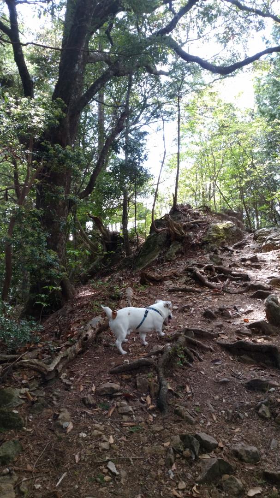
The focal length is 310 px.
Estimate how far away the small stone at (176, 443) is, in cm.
339.1
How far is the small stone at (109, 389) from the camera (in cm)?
413.7
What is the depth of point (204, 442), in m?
3.38
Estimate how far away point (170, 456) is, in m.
3.23
